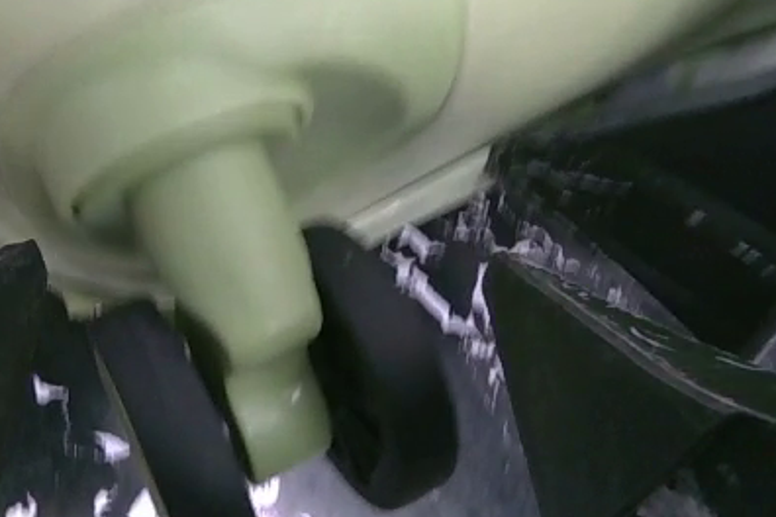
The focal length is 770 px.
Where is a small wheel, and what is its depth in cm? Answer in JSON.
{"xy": [179, 433], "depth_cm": 11.7}
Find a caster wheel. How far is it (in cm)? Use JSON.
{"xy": [375, 353], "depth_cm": 12.4}
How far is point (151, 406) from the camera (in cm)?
11.8
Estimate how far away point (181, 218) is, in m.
0.12
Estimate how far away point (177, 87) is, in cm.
11.7
